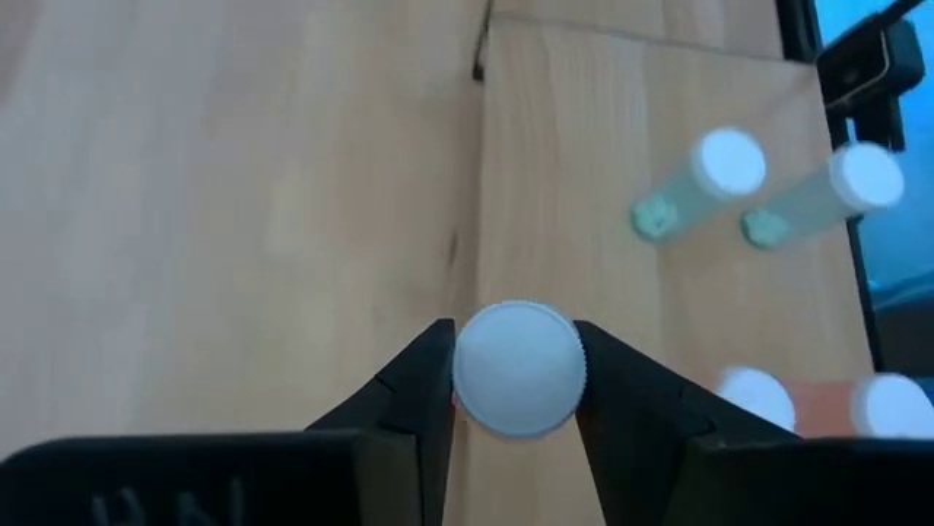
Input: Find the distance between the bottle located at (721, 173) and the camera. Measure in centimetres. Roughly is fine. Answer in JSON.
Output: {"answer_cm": 17}
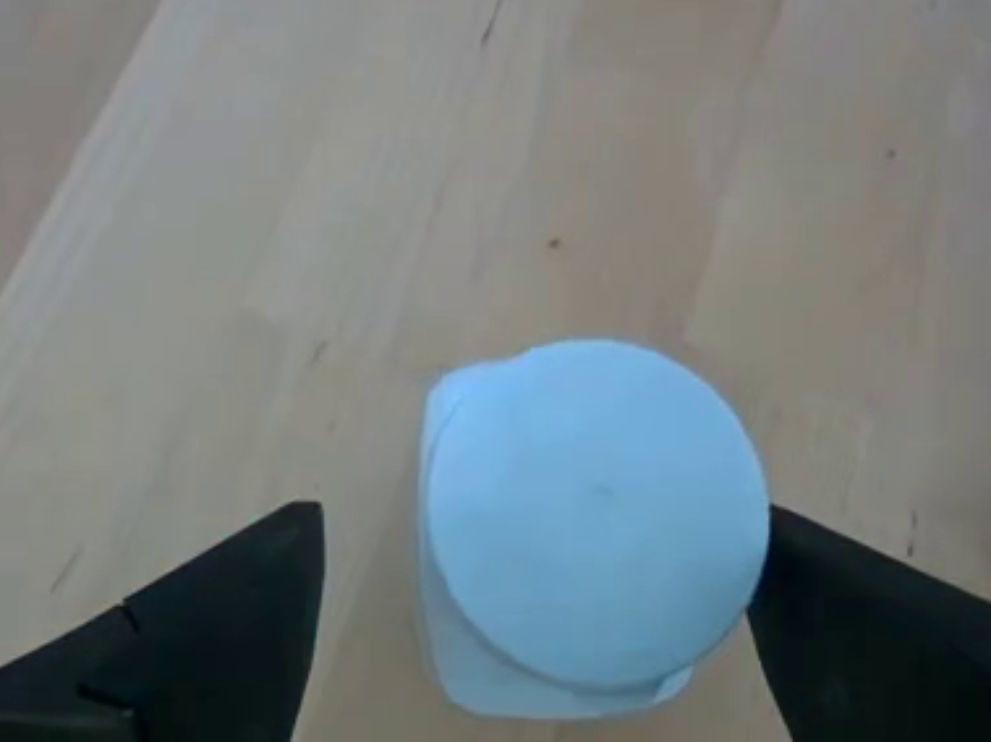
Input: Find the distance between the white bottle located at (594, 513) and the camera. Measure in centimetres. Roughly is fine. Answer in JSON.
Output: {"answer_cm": 9}
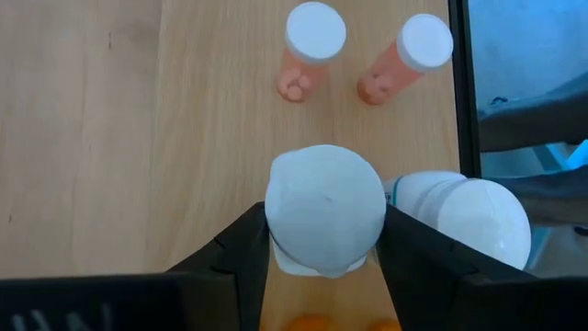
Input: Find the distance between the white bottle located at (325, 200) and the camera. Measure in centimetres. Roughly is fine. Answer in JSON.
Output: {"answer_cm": 9}
